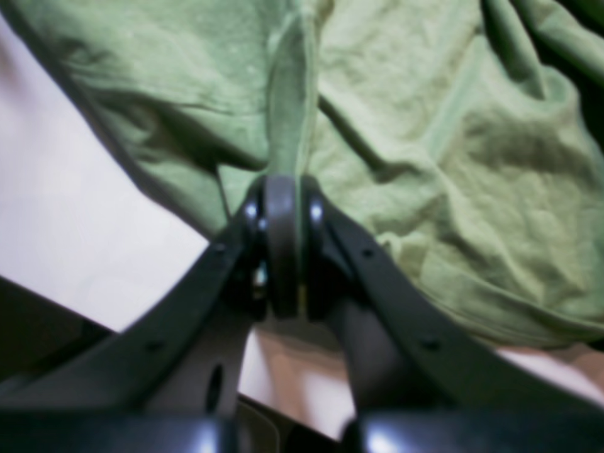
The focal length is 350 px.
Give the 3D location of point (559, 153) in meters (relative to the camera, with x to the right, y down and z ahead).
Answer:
(0.136, -0.039, 0.183)

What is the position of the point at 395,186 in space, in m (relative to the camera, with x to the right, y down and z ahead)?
(0.045, -0.019, 0.167)

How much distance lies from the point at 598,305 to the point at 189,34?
242 millimetres

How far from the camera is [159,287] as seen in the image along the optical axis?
17.0 centimetres

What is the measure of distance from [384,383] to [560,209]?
0.178m

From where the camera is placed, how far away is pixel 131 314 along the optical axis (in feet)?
0.551

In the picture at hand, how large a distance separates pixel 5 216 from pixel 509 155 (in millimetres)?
254

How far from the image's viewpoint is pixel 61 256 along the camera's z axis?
0.166 metres

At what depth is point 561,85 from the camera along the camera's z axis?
0.187 m

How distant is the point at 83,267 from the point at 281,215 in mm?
127

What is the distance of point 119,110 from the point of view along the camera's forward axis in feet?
0.487

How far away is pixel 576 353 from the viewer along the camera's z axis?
0.648 feet

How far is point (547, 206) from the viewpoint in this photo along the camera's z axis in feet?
0.606

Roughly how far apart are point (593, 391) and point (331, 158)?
0.676ft

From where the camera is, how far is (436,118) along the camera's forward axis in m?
0.181

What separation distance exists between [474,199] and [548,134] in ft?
0.169

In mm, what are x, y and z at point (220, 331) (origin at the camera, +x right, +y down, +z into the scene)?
(-18, 23, 74)

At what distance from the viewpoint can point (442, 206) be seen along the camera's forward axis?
16.8cm
